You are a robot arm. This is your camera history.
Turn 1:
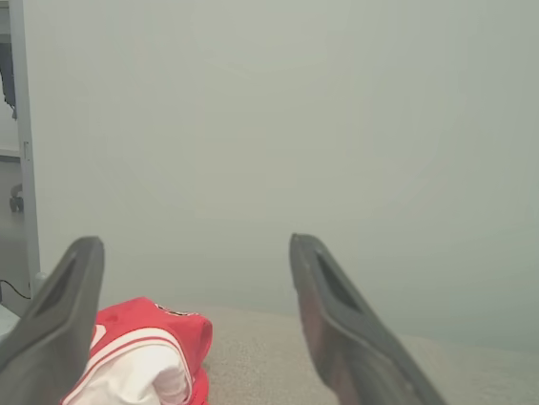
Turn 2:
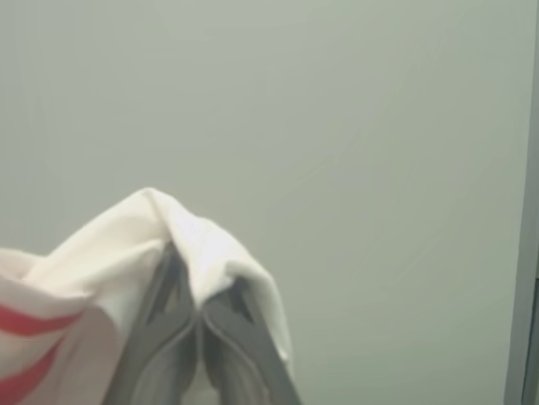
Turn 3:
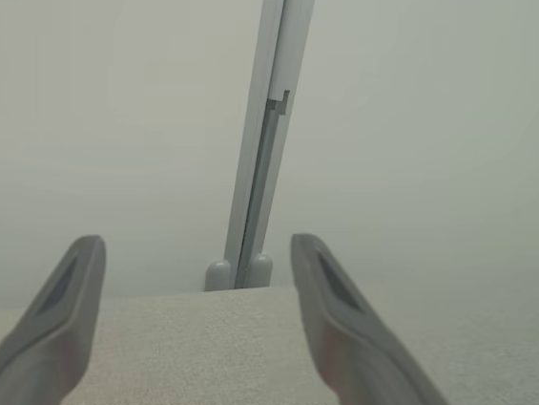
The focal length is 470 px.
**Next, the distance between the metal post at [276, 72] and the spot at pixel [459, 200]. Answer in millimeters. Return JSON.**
{"value_mm": 449}

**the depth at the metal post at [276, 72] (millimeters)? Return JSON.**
{"value_mm": 656}

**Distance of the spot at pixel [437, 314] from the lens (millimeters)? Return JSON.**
{"value_mm": 438}

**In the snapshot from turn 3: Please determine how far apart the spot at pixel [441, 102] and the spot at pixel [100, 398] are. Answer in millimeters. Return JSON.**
{"value_mm": 702}

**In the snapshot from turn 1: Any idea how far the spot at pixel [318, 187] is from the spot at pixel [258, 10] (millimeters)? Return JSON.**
{"value_mm": 290}

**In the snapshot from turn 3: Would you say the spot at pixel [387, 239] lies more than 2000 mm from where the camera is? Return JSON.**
{"value": false}

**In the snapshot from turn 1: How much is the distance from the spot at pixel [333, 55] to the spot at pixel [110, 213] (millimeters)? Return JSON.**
{"value_mm": 469}

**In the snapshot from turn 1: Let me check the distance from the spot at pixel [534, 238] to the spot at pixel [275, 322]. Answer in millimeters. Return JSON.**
{"value_mm": 462}

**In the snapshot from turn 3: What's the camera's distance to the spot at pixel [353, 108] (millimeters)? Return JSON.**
{"value_mm": 726}

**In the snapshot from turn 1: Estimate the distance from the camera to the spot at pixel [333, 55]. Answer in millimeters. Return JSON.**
{"value_mm": 733}

